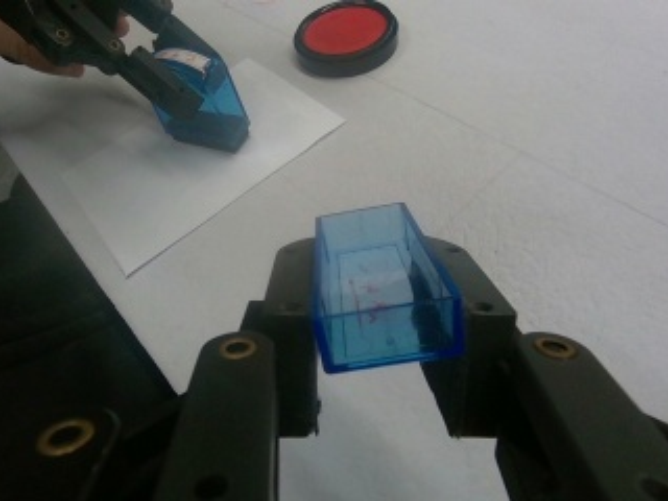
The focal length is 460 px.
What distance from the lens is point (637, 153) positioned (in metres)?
0.223

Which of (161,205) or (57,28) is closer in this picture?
(57,28)

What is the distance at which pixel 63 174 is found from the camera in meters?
0.279

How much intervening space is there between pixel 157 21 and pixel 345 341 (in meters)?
0.241

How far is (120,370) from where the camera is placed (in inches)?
8.17

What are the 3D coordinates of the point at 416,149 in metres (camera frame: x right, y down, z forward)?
(0.044, -0.055, 0.247)

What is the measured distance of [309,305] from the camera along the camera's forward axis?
79 millimetres

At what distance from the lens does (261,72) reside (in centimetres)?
30.7

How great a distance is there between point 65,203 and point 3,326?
3.32 inches

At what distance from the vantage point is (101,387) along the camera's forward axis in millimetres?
205

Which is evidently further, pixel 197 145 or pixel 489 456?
pixel 197 145

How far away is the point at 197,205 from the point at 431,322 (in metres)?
0.199

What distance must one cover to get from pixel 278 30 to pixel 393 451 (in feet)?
0.968

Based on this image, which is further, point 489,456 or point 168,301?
point 168,301

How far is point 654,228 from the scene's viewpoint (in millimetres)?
200

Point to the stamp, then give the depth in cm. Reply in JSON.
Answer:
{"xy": [222, 109], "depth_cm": 24.9}

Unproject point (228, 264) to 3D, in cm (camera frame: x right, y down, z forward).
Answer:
(-5.2, 0.7, 22.3)

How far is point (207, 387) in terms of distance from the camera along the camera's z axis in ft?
0.205
